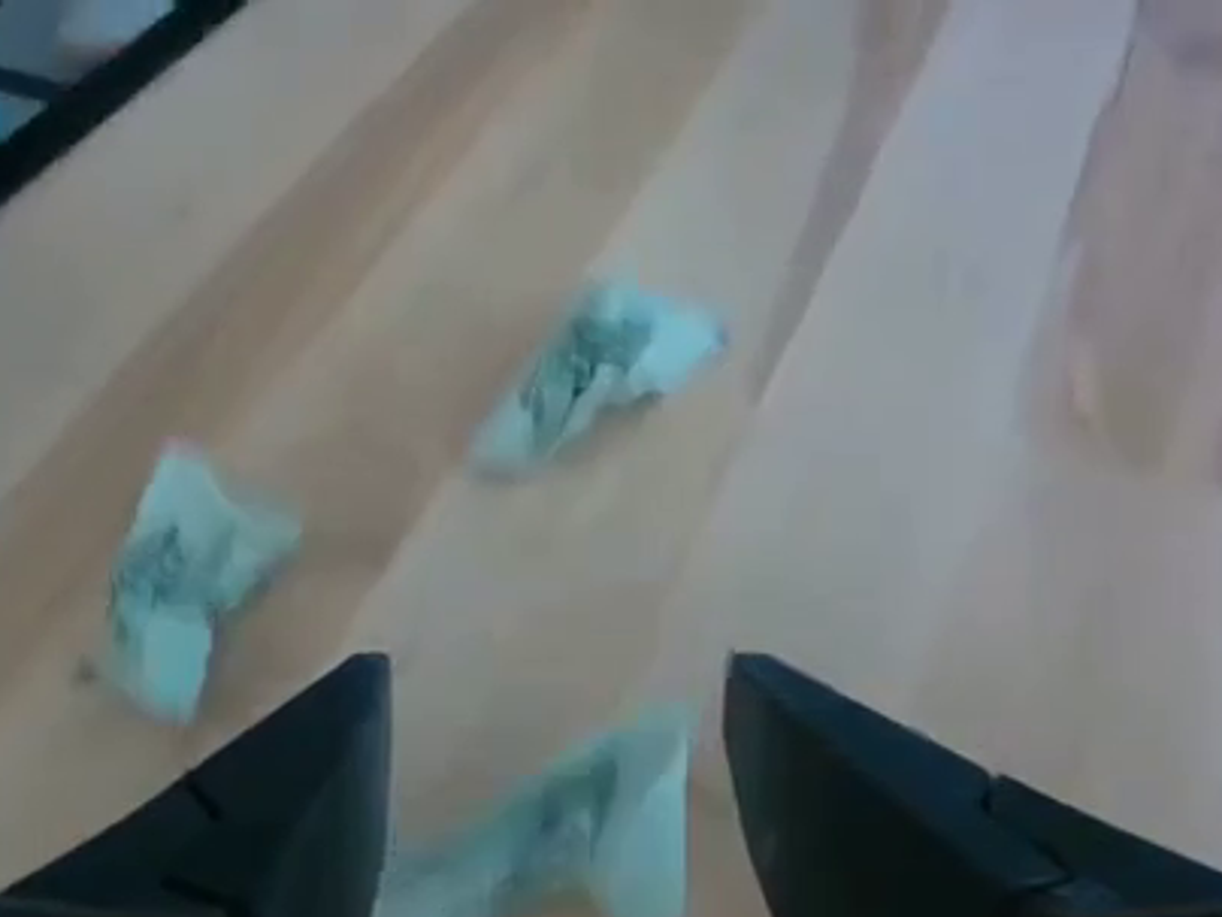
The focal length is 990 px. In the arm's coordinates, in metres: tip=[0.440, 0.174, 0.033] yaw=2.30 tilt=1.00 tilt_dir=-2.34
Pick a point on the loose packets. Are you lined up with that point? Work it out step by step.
Loose packets: pixel (552, 830)
Going straight down, the gripper lands at: (589, 809)
Offset right in the picture: about -0.005 m
Offset up in the picture: about -0.003 m
Picture right, in the arm's axes = (cos(yaw), sin(yaw)) = (cos(2.30), sin(2.30)) = (-0.666, 0.746)
Picture up, in the arm's axes = (-sin(yaw), cos(yaw)) = (-0.746, -0.666)
Move = offset right * picture right + offset up * picture up = -0.005 * (-0.666, 0.746) + (-0.003) * (-0.746, -0.666) = (0.006, -0.002) m
Target = tip + move = (0.440, 0.174) + (0.006, -0.002) = (0.446, 0.172) m
Distance to move = sqrt(0.006^2 + (-0.002)^2) = 0.006 m
Lined up (within 0.02 m)? 0.006 < 0.02, so yes
